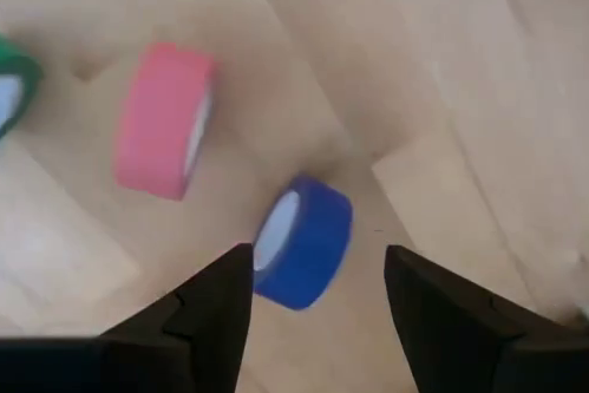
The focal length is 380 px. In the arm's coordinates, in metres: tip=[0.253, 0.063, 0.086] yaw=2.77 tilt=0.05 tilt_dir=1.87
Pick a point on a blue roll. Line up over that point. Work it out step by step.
Blue roll: pixel (303, 234)
Spot straight below the gripper: (308, 193)
Gap right in the picture ≈ -0.003 m
Gap up in the picture ≈ -0.011 m
Picture right, in the arm's axes = (cos(yaw), sin(yaw)) = (cos(2.77), sin(2.77)) = (-0.932, 0.363)
Picture up, in the arm's axes = (-sin(yaw), cos(yaw)) = (-0.363, -0.932)
Move = gap right × picture right + gap up × picture up = -0.003 × (-0.932, 0.363) + (-0.011) × (-0.363, -0.932) = (0.007, 0.009) m
New position = tip + move = (0.253, 0.063) + (0.007, 0.009) = (0.260, 0.072) m
Distance to move = √(0.007² + 0.009²) = 0.011 m
Lined up before moving (within 0.02 m)? 0.011 < 0.02, so yes
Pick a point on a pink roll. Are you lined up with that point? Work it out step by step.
Pink roll: pixel (167, 107)
Spot straight below the gripper: (308, 193)
Gap right in the picture ≈ -0.050 m
Gap up in the picture ≈ 0.037 m
Picture right, in the arm's axes = (cos(yaw), sin(yaw)) = (cos(2.77), sin(2.77)) = (-0.932, 0.363)
Picture up, in the arm's axes = (-sin(yaw), cos(yaw)) = (-0.363, -0.932)
Move = gap right × picture right + gap up × picture up = -0.050 × (-0.932, 0.363) + 0.037 × (-0.363, -0.932) = (0.033, -0.053) m
New position = tip + move = (0.253, 0.063) + (0.033, -0.053) = (0.286, 0.010) m
Distance to move = √(0.033² + (-0.053)²) = 0.062 m
Lined up (within 0.02 m)? 0.062 ≥ 0.02, so no
